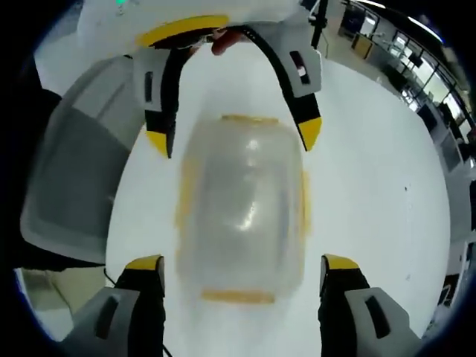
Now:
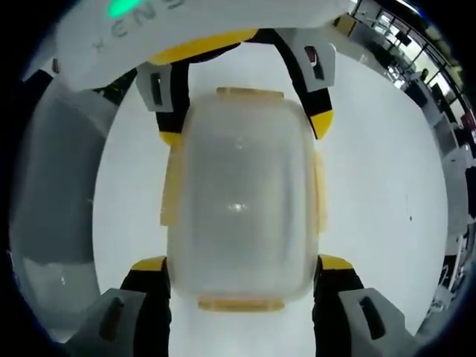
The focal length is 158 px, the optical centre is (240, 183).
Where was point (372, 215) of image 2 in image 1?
[366, 169]
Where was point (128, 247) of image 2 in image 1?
[167, 161]
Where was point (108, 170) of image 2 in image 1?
hidden
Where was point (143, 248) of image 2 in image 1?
[182, 161]
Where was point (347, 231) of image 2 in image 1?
[346, 172]
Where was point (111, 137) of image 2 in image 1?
hidden
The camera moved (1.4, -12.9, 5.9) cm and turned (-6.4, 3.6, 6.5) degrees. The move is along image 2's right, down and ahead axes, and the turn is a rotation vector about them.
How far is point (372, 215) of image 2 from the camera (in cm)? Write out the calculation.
In image 1: (366, 169)
Lens distortion: too large to triangulate
Depth: about 17.7 cm
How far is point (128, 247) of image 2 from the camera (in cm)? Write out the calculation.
In image 1: (167, 161)
Lens distortion: too large to triangulate
Depth: about 15.6 cm
